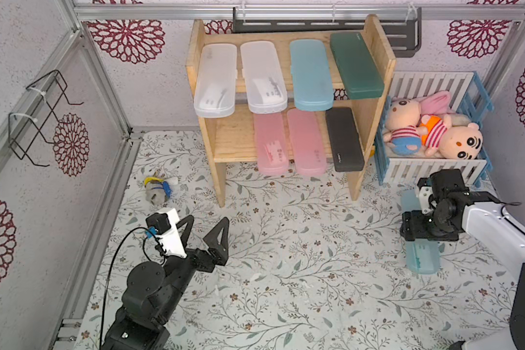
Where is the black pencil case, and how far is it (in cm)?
(346, 145), 89.6 cm
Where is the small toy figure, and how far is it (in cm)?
(157, 191), 101.6 cm
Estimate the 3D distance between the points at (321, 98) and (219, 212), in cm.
51.2
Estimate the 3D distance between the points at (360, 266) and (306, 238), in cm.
15.5
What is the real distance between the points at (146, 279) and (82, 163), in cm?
62.2
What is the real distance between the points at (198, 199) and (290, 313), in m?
0.419
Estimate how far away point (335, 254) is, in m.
0.948
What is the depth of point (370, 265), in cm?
93.3
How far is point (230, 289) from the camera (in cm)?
89.4
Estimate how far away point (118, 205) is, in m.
1.064
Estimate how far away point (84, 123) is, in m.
1.040
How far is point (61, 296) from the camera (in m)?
0.926
